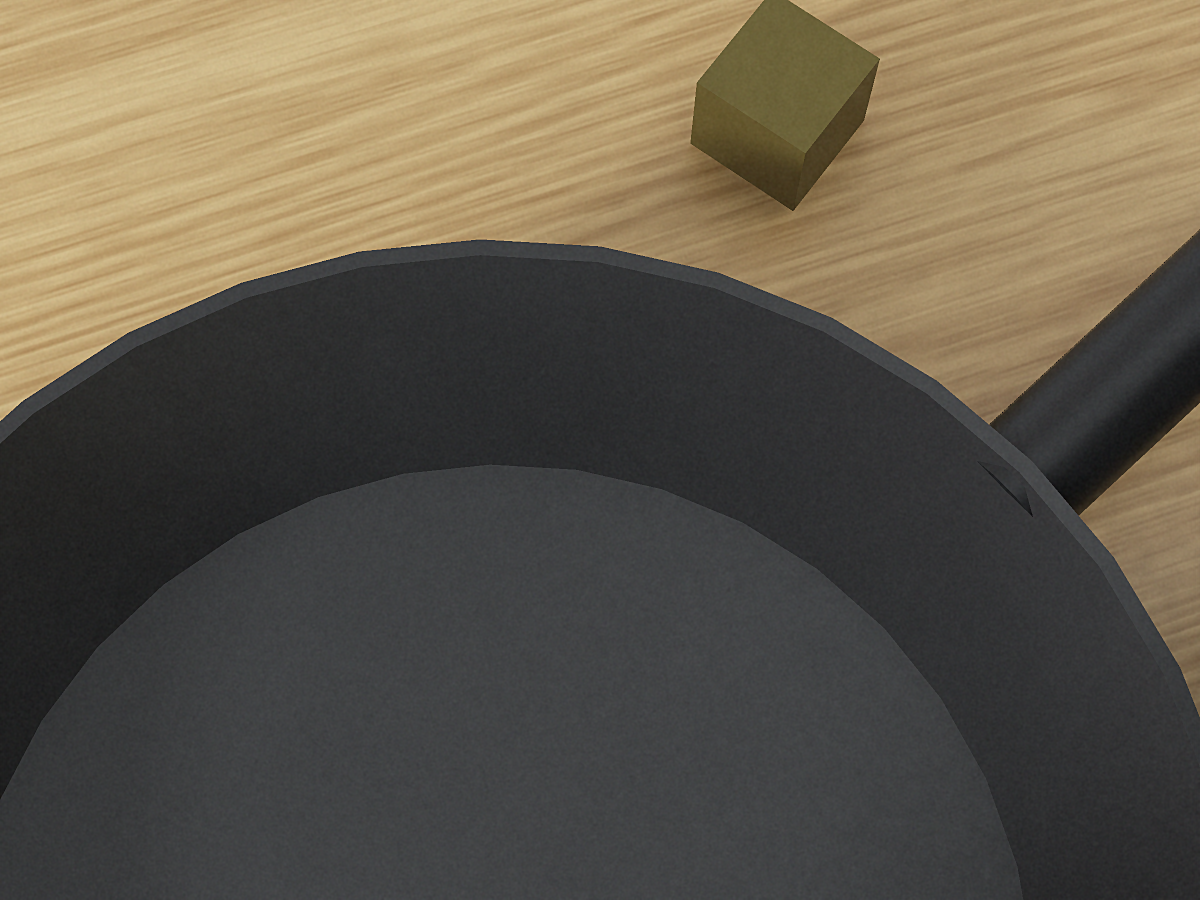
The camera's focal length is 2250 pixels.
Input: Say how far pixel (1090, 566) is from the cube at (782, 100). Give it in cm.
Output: roughly 10.9 centimeters
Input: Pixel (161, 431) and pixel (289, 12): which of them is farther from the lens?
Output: pixel (289, 12)
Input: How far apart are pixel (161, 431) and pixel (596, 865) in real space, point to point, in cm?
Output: roughly 10.7 centimeters
